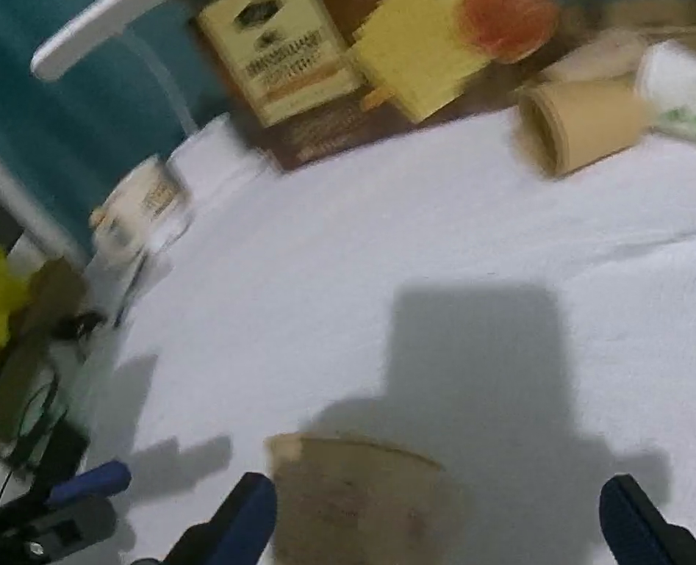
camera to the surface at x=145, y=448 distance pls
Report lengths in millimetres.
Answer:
310 millimetres from the camera.
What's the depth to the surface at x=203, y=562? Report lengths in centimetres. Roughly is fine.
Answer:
Approximately 7 centimetres.
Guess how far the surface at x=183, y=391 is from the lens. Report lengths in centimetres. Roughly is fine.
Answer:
About 33 centimetres from the camera.
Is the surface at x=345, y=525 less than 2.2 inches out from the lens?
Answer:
No
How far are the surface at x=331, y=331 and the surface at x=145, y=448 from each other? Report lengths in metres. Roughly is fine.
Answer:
Approximately 0.18 metres.
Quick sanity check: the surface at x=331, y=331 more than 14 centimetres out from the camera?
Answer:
Yes
